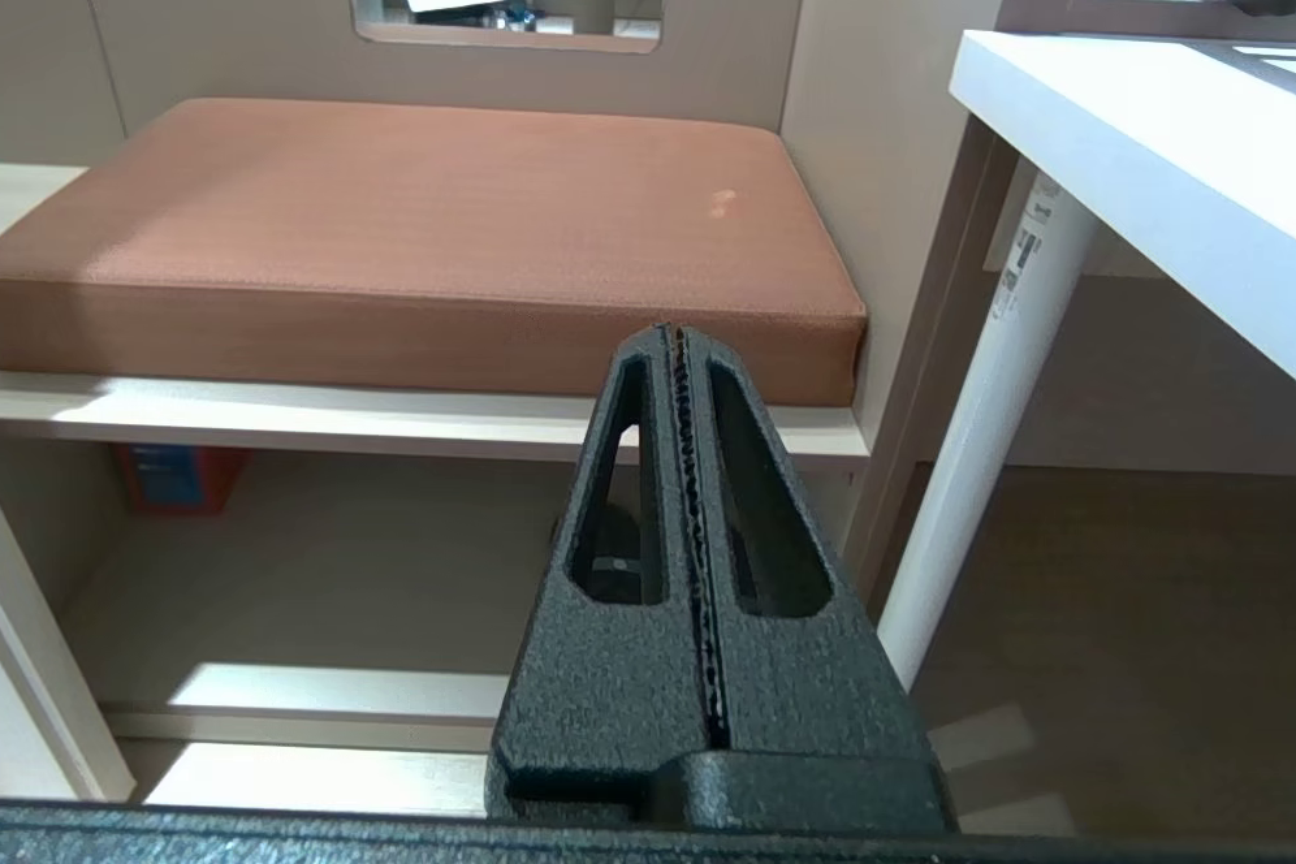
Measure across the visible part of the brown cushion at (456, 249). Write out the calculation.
Real size ≈ 64.4 cm
Edge pixels: (9, 228), (845, 269)
Apparent size = √((845 − 9)² + (269 − 228)²) = 837 px
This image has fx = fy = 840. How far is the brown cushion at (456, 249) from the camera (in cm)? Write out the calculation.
Distance = focal length × real size / apparent size = 840 × 64.4 / 837 = 64.6 cm
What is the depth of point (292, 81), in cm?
91.9
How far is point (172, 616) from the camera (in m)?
0.871
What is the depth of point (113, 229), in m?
0.642
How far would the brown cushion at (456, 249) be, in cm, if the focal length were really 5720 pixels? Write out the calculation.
Distance = focal length × real size / apparent size = 5720 × 64.4 / 837 = 440.1 cm
